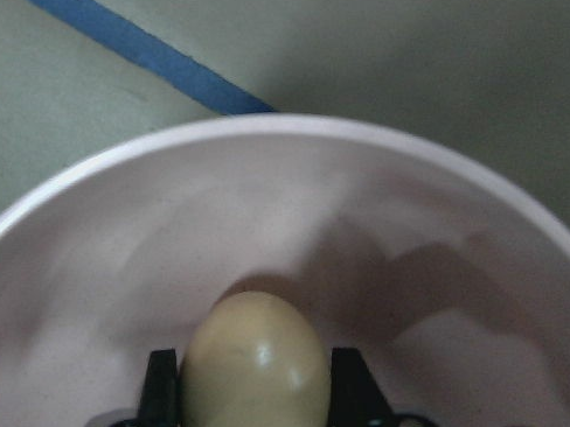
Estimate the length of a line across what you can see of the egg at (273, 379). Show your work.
Actual size ≈ 3.8 cm
Endpoints: (180, 379), (329, 379)
Apparent size = 329 - 180 = 149 px
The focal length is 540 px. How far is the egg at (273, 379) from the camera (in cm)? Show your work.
Depth = focal length × actual size / apparent size = 540 × 3.8 / 149 = 13.8 cm
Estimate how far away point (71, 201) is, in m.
0.106
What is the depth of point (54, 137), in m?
0.164
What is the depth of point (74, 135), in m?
0.164
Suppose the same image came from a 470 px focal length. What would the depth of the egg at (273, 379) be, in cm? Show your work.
Depth = focal length × actual size / apparent size = 470 × 3.8 / 149 = 12.0 cm
